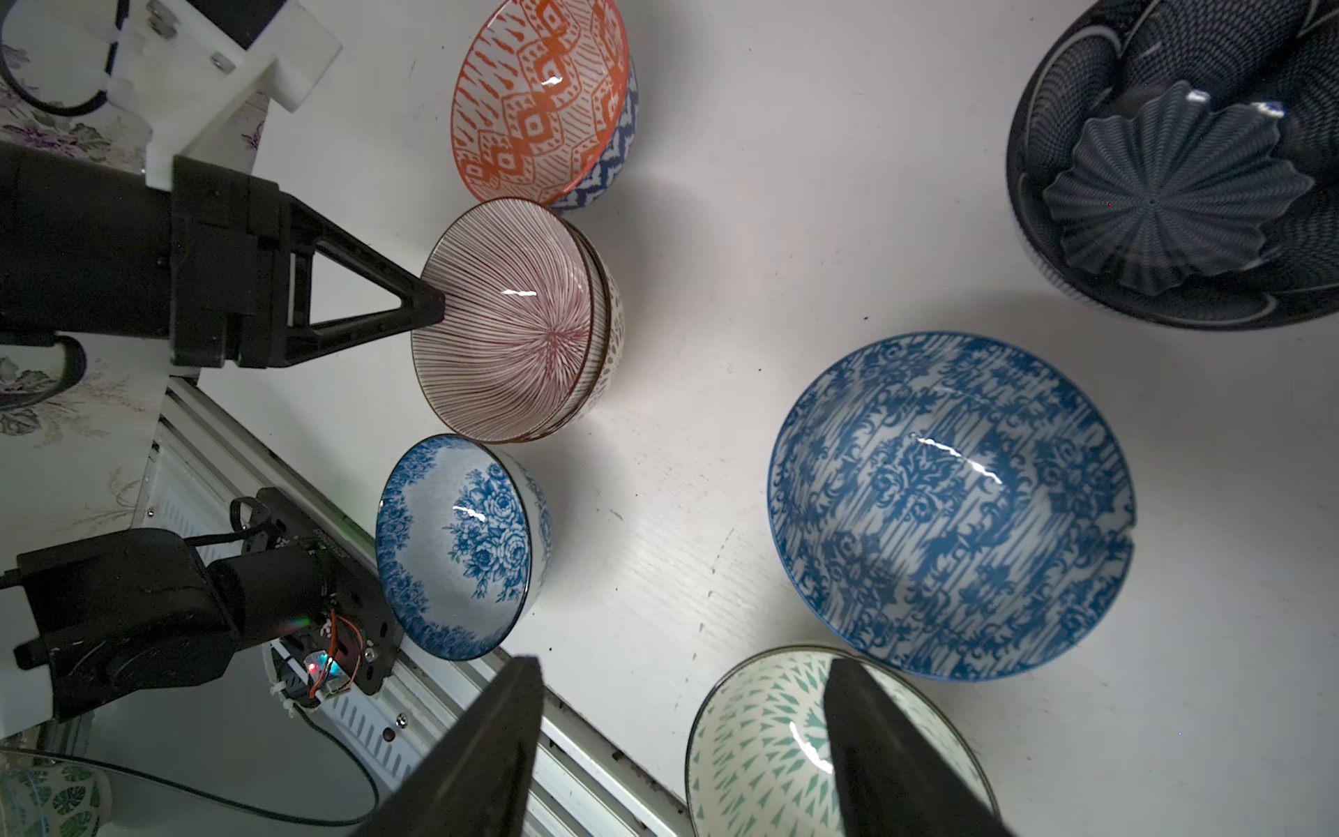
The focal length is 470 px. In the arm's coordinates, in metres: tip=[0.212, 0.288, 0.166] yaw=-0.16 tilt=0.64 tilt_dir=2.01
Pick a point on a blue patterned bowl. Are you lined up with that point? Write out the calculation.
Blue patterned bowl: pixel (950, 492)
Where the gripper would land if it went straight down: (772, 563)
Error right in the picture ≈ 0.070 m
Error up in the picture ≈ 0.025 m
Picture right, in the arm's axes = (cos(yaw), sin(yaw)) = (cos(-0.16), sin(-0.16)) = (0.987, -0.159)
Picture up, in the arm's axes = (-sin(yaw), cos(yaw)) = (0.159, 0.987)
Move = error right * picture right + error up * picture up = 0.070 * (0.987, -0.159) + 0.025 * (0.159, 0.987) = (0.073, 0.014) m
Target = tip + move = (0.212, 0.288) + (0.073, 0.014) = (0.285, 0.302) m
Length of the move = sqrt(0.073^2 + 0.014^2) = 0.074 m
Lined up (within 0.02 m)? 0.074 >= 0.02, so no
